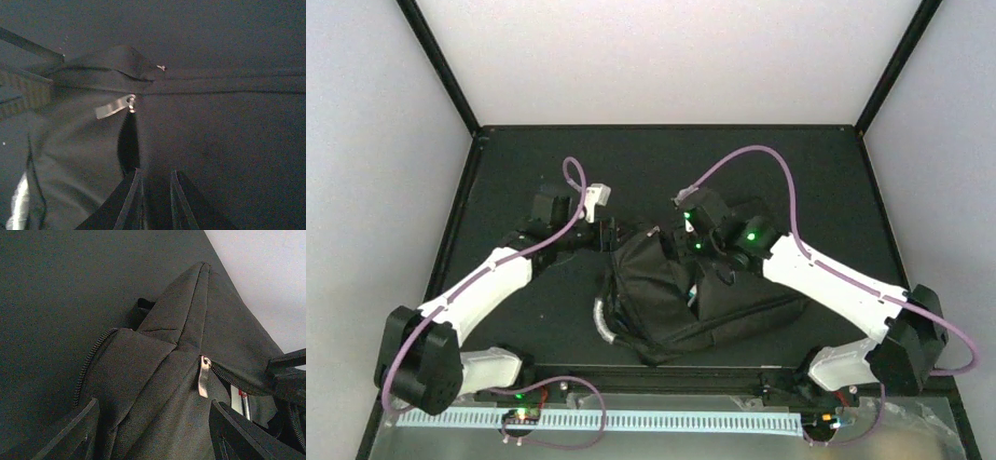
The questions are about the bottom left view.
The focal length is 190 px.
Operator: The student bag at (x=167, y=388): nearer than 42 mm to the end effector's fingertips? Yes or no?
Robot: yes
